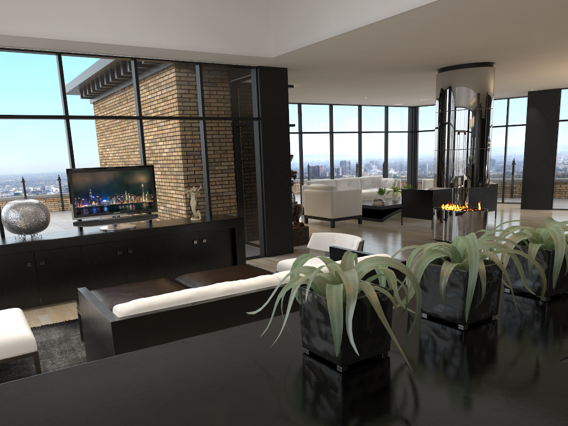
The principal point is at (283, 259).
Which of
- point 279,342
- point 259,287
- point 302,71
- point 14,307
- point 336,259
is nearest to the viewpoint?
point 279,342

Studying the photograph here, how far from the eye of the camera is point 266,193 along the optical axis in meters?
7.22

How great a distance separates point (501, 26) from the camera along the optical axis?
515 cm

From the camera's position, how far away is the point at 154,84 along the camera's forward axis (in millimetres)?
6189

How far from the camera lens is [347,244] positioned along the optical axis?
5.05m

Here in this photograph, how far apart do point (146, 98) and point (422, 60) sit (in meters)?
3.83

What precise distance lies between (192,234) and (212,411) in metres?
5.30

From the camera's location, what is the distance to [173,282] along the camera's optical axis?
4.31 meters

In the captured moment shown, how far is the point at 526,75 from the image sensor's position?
28.7 feet

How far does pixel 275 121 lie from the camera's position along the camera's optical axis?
7.12 meters

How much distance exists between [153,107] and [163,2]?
4.08 ft

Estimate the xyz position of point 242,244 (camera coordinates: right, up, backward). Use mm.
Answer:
(-536, 195, -6349)

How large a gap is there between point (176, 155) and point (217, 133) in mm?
680

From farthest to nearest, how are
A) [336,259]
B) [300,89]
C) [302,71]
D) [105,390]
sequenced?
[300,89] > [302,71] > [336,259] > [105,390]

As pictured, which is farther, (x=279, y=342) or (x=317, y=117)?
(x=317, y=117)

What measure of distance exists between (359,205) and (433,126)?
5238 mm

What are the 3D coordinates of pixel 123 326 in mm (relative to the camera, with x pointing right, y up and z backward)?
(-788, -327, -2404)

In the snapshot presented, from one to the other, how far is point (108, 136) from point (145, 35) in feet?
4.21

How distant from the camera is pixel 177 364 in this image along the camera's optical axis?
1068mm

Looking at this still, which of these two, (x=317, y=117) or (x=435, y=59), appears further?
(x=317, y=117)

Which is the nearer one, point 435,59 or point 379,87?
point 435,59

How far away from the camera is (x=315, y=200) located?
1039cm

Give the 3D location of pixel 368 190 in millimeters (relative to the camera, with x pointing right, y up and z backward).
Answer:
(2170, 1792, -12644)
